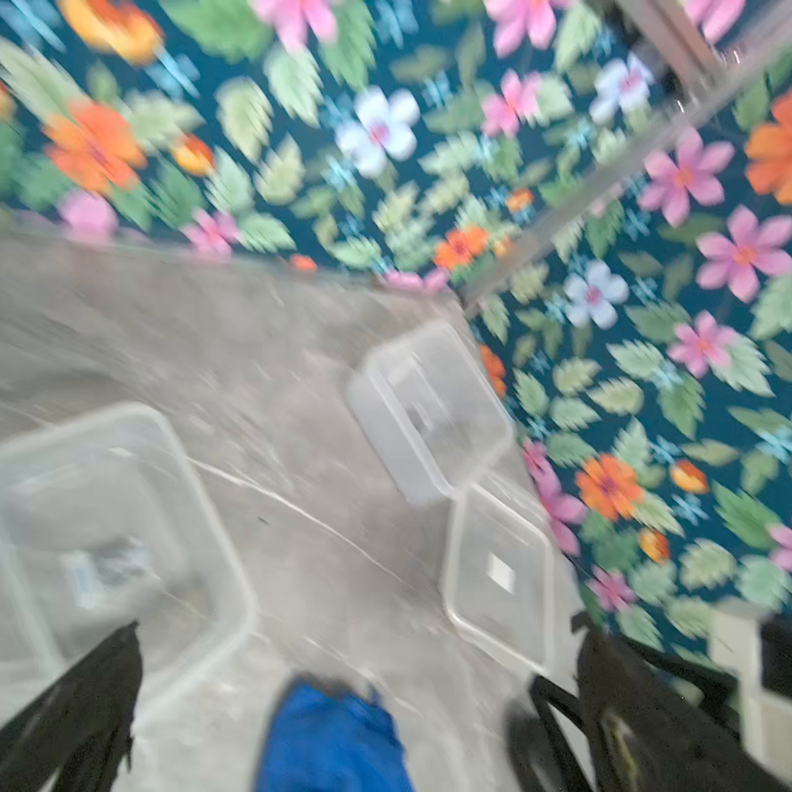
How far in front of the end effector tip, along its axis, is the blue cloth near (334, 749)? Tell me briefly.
Approx. 5.1 inches.
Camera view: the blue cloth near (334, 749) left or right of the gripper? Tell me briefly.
Left, no doubt.
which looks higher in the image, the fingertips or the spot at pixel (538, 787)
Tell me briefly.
In the image, the fingertips appear higher than the spot at pixel (538, 787).
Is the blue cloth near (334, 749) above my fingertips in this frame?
No.
